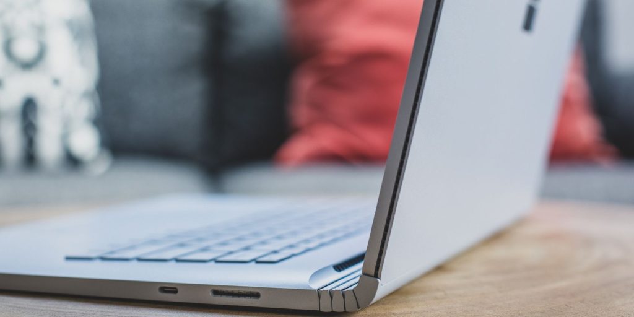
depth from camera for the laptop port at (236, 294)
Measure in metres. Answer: 0.396 m
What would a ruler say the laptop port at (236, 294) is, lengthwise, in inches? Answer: 0.9 in
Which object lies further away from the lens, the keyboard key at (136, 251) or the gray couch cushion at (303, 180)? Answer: the gray couch cushion
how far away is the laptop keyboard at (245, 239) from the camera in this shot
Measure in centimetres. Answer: 46.0 cm
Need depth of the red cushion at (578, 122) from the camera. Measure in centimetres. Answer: 108.2 cm
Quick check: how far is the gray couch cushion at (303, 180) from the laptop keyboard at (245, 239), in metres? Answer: 0.590 m
